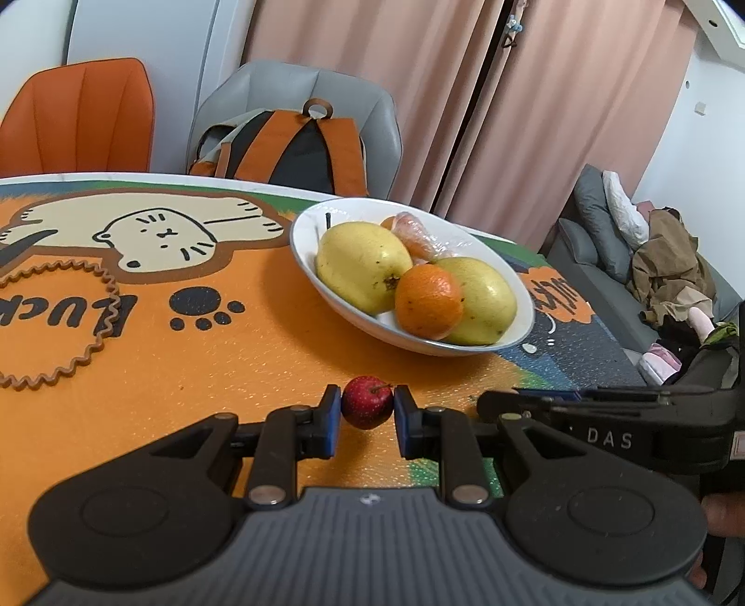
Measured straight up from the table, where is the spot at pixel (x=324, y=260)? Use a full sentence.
Relative to the table, the height of the spot at pixel (x=324, y=260) is 0.043 meters.
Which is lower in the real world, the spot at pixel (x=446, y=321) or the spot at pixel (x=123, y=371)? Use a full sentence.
The one that's lower is the spot at pixel (x=123, y=371).
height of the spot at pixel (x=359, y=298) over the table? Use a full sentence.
The spot at pixel (x=359, y=298) is 0.038 meters above the table.
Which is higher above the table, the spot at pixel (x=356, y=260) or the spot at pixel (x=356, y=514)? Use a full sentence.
Of the spot at pixel (x=356, y=260) and the spot at pixel (x=356, y=514), the spot at pixel (x=356, y=514) is higher.
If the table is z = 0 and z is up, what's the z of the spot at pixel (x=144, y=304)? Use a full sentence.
Measured up from the table, the spot at pixel (x=144, y=304) is at 0.000 meters.
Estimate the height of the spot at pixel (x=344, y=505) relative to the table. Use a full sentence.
The spot at pixel (x=344, y=505) is 0.095 meters above the table.
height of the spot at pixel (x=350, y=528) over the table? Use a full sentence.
Relative to the table, the height of the spot at pixel (x=350, y=528) is 0.098 meters.
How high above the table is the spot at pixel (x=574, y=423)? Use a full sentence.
Relative to the table, the height of the spot at pixel (x=574, y=423) is 0.071 meters.
